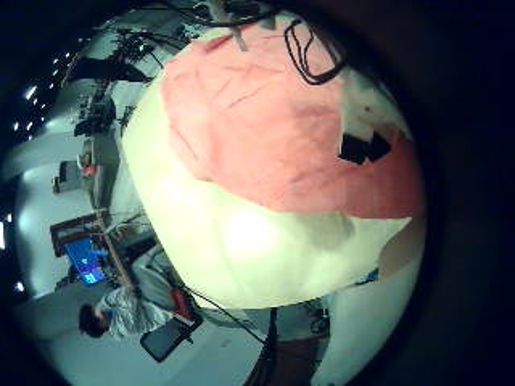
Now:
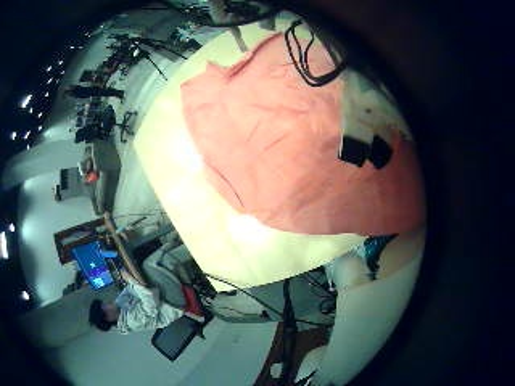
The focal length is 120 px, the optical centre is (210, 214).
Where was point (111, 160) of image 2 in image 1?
[110, 154]
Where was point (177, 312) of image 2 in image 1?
[167, 315]
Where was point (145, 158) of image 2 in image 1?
[131, 156]
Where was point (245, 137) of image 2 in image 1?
[234, 134]
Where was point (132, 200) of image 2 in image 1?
[129, 196]
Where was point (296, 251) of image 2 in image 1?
[290, 281]
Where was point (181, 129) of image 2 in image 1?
[165, 125]
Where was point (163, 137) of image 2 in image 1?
[148, 134]
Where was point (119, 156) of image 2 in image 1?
[118, 151]
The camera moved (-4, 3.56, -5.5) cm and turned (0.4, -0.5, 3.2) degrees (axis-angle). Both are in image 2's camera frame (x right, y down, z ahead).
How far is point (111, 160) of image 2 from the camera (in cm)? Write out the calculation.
Same point in image 1: (110, 154)
Lens distortion: too large to triangulate
Depth ~ 200.9 cm
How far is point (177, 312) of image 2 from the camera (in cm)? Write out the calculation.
Same point in image 1: (167, 315)
Lens distortion: too large to triangulate
Depth ~ 86.8 cm
